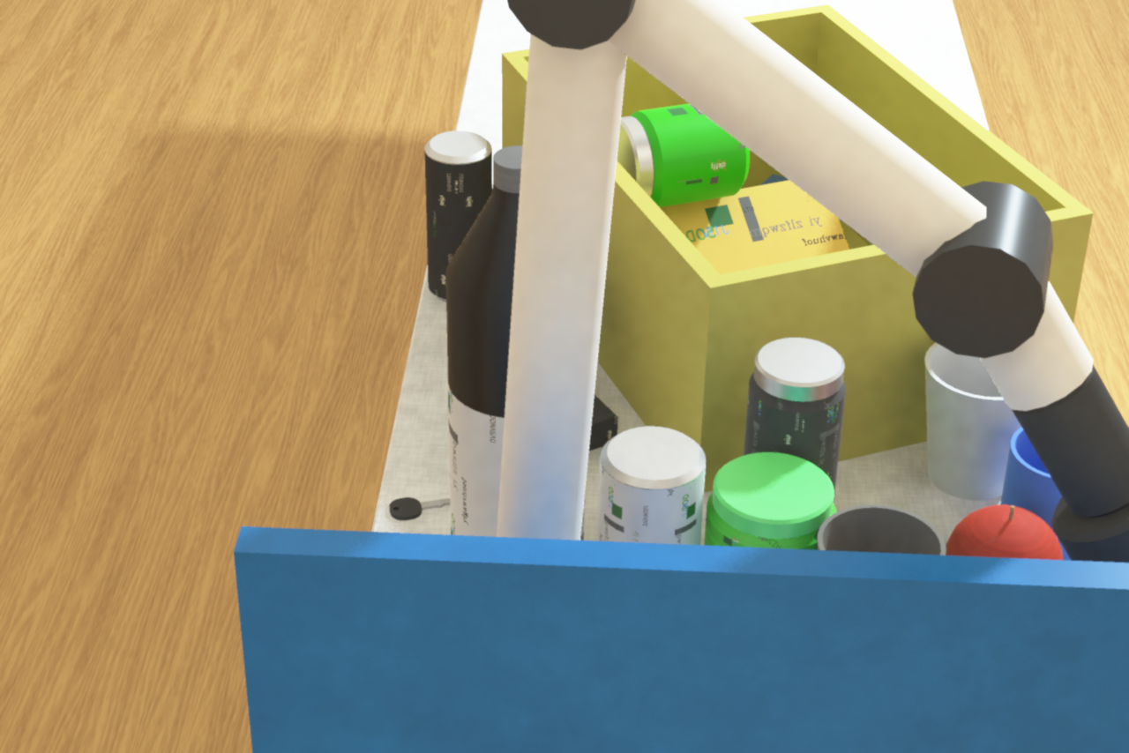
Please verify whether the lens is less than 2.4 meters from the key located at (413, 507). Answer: Yes
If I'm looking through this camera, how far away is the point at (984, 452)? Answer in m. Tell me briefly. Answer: That's 1.41 meters.
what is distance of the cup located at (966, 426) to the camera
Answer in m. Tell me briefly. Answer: 1.40 meters or so.
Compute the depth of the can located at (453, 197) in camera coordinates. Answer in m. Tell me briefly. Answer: Roughly 1.59 meters from the viewpoint.
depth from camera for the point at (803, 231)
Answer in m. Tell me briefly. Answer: Somewhere near 1.59 meters.
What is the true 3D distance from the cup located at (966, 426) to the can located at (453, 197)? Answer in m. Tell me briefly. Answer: I'd say 0.45 meters.
